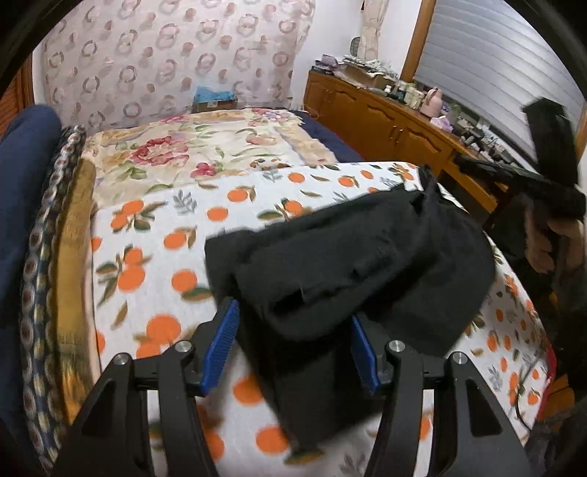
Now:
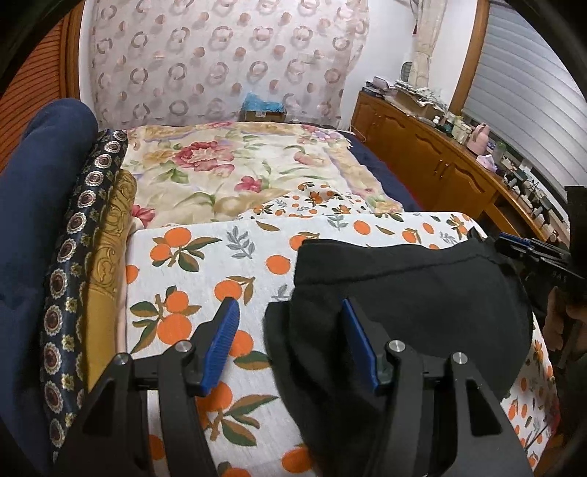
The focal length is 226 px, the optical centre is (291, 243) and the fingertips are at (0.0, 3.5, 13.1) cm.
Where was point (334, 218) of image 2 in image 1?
[269, 173]
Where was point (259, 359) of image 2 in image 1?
[203, 290]
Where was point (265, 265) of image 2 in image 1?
[205, 216]
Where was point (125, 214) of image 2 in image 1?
[87, 192]
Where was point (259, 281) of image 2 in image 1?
[200, 228]
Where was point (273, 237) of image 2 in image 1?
[213, 193]
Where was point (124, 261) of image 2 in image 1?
[89, 234]
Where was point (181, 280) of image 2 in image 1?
[136, 239]
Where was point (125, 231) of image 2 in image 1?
[88, 206]
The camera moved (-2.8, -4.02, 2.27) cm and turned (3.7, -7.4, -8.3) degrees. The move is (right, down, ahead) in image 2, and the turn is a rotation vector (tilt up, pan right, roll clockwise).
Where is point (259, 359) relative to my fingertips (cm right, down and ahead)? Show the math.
Match in image 1: (203, 290)
Lens distortion: too large to triangulate
Estimated depth: about 13.6 cm
Right of the camera: about -2.2 cm
Down from the camera: about 7.7 cm
From the fingertips = (right, down, depth) - fingertips = (-2.2, 7.7, 13.6) - (0.0, 3.5, 13.1) = (-2.2, 4.2, 0.5) cm
Would the fingertips close on that exact spot? no
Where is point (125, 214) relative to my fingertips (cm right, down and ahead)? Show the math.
Match in image 1: (87, 192)
Lens distortion: too large to triangulate
Estimated depth: about 14.3 cm
Right of the camera: about -13.3 cm
Down from the camera: about -2.3 cm
From the fingertips = (right, down, depth) - fingertips = (-13.3, -2.3, 14.3) - (0.0, 3.5, 13.1) = (-13.3, -5.8, 1.2) cm
Would the fingertips close on that exact spot? no
